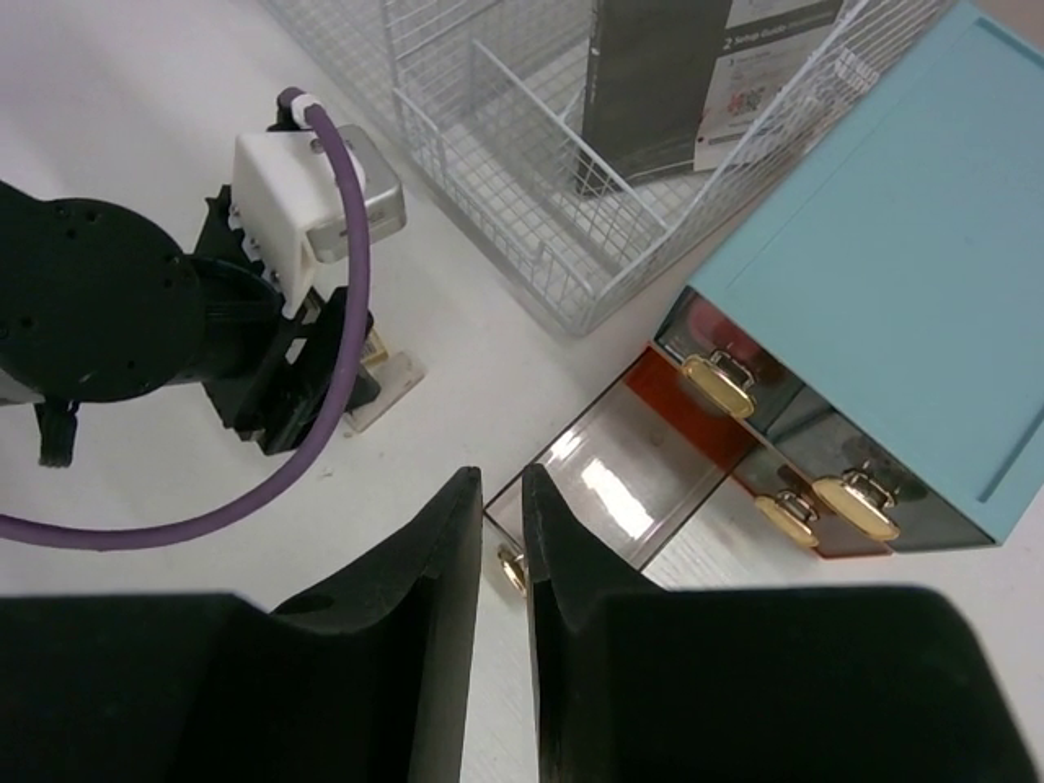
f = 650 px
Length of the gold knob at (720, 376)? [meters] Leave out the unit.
0.033

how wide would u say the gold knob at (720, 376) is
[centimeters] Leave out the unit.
2.0

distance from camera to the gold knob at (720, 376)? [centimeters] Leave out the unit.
29.1

